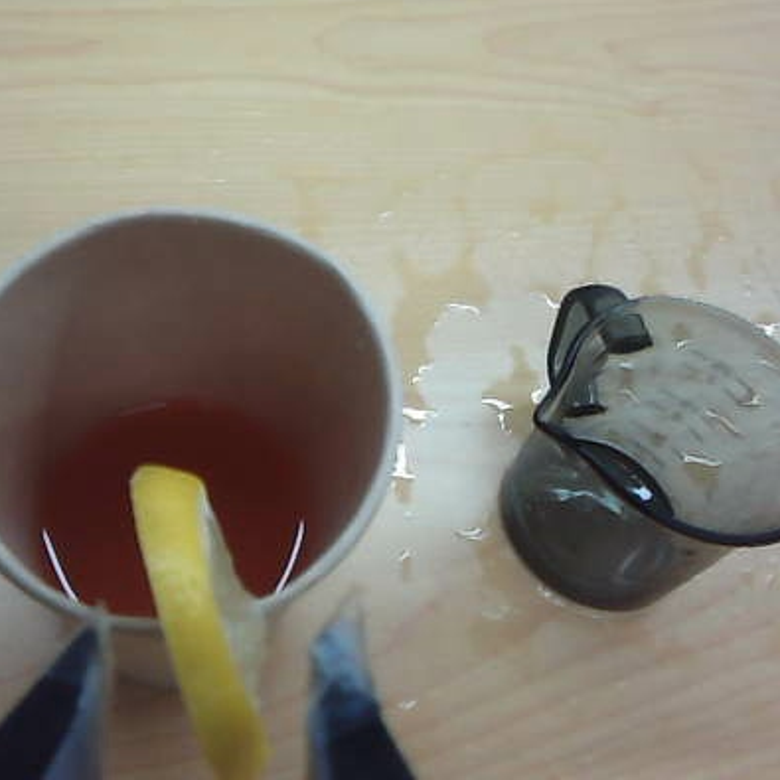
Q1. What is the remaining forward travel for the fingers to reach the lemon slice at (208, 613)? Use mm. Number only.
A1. 13

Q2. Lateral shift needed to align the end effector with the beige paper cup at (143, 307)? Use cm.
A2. left by 2.1

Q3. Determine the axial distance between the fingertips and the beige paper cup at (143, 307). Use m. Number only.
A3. 0.090

